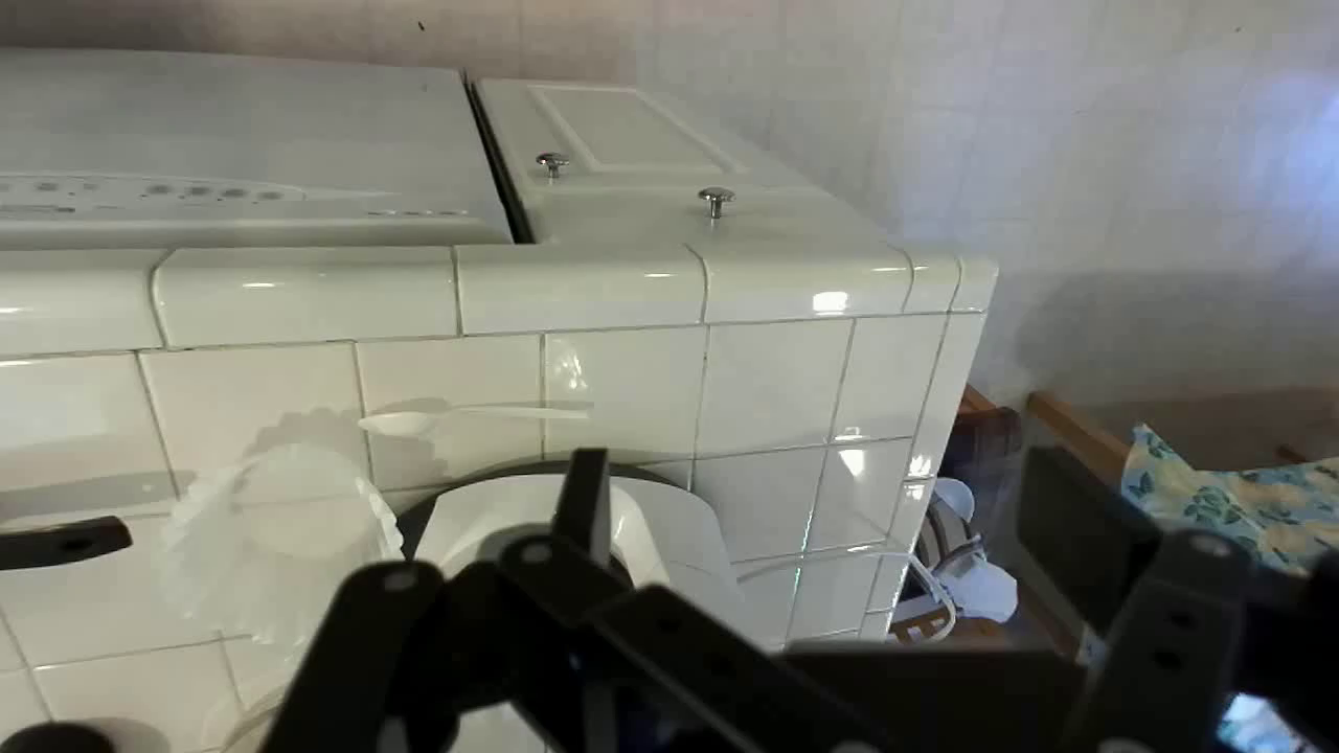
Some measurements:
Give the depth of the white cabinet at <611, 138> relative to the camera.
28.7 in
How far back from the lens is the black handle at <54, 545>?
16.1 in
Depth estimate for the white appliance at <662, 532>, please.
19.3 in
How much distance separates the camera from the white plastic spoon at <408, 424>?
19.4 in
